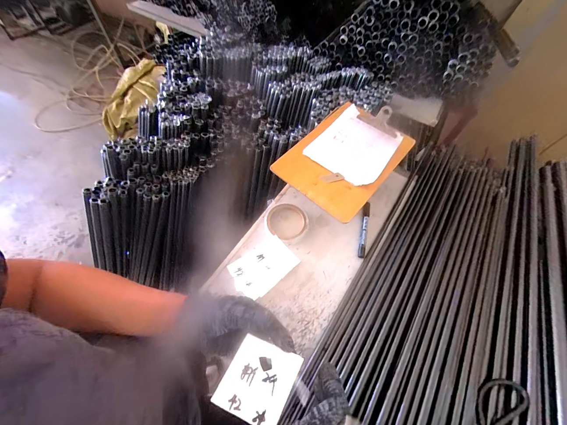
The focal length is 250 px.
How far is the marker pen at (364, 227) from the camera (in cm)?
55.7
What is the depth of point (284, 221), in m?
0.545
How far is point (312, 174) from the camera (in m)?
0.519
